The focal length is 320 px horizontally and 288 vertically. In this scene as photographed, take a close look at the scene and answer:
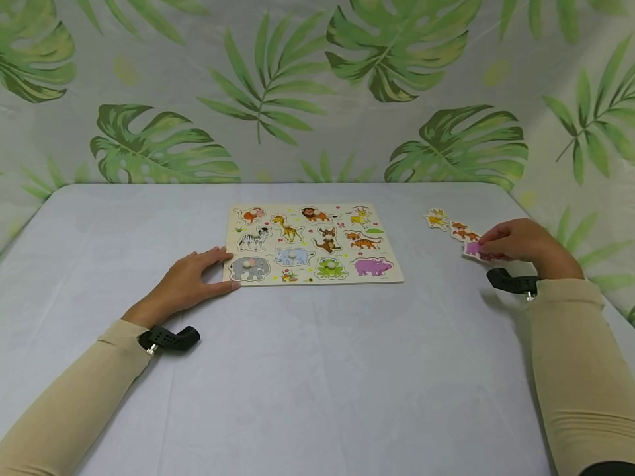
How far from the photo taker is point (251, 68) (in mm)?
517

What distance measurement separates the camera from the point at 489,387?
42.7 centimetres

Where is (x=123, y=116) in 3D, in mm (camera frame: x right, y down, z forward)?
(-358, -251, 555)

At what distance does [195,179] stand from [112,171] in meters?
0.18

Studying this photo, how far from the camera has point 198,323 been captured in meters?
0.44

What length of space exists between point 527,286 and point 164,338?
0.48 m

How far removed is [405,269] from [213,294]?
31.8cm

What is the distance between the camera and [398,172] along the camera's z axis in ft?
2.44

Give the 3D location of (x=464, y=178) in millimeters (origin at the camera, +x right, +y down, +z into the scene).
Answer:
(333, -151, 781)

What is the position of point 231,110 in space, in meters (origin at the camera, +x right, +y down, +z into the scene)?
(-0.157, -0.259, 0.571)

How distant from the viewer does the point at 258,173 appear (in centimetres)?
69.9

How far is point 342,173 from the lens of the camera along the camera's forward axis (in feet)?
2.40

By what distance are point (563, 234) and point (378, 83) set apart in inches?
17.87

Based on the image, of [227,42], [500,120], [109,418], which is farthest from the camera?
[500,120]

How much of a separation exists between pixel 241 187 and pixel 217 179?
0.06 metres

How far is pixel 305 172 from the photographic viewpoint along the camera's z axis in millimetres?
707

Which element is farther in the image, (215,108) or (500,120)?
(500,120)

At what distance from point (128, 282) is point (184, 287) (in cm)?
13.1

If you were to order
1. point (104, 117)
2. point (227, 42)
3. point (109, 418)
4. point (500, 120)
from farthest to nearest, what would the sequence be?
point (500, 120) > point (104, 117) > point (227, 42) > point (109, 418)

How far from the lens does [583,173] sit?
0.61 metres

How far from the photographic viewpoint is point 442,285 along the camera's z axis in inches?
21.55

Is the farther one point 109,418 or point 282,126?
point 282,126

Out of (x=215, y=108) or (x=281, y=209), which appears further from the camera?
(x=281, y=209)
